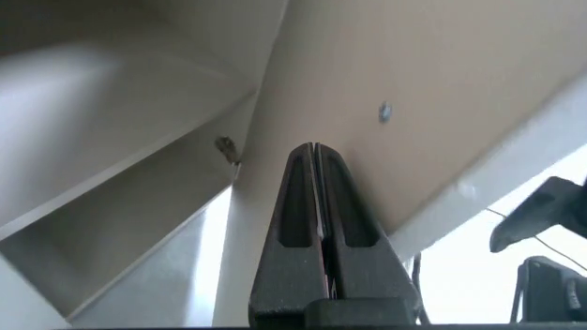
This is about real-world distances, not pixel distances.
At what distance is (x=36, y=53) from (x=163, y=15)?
0.219 metres

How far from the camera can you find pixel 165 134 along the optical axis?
1.308 ft

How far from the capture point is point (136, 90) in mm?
425

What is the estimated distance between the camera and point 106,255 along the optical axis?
1.738ft

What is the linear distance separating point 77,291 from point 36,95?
1.039ft

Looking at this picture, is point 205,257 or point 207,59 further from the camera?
point 205,257

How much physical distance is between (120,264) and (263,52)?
1.447 ft

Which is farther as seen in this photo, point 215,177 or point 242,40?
point 215,177

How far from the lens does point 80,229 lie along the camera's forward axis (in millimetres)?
529

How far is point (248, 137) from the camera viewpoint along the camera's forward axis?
0.559m

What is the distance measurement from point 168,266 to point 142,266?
2.14 inches

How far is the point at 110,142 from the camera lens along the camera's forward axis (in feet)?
1.178

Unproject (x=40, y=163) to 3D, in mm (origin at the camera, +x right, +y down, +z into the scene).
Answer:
(-262, -1, 313)

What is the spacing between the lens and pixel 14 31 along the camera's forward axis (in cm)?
41.1

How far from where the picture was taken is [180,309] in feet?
2.122

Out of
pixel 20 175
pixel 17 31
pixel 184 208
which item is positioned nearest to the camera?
pixel 20 175

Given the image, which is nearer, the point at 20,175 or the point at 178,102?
the point at 20,175

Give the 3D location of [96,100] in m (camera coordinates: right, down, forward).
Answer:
(-0.252, -0.082, 0.387)

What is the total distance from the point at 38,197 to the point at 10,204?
0.021 meters

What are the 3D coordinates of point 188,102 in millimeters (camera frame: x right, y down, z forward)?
(-154, -91, 447)

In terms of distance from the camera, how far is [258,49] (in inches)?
18.65

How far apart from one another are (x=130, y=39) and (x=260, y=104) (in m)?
0.228

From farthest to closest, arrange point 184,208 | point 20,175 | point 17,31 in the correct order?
point 184,208 > point 17,31 > point 20,175
